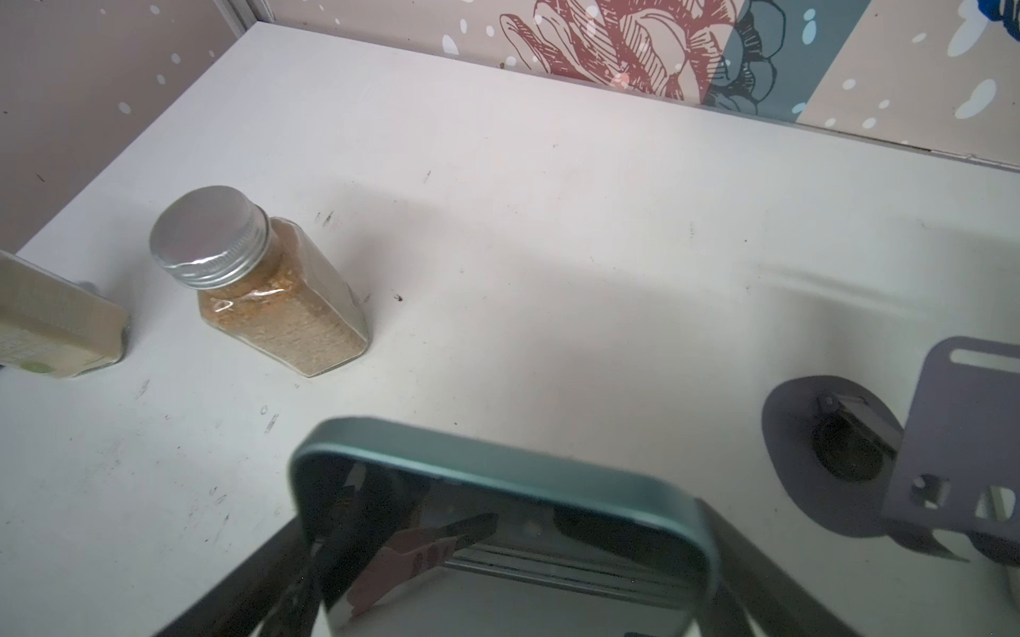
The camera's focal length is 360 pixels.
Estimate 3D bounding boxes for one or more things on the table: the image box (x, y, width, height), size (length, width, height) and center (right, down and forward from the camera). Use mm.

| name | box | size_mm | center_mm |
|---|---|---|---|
| glass spice jar | [150, 186, 220, 191] | [50, 46, 115] | [-120, -9, 199] |

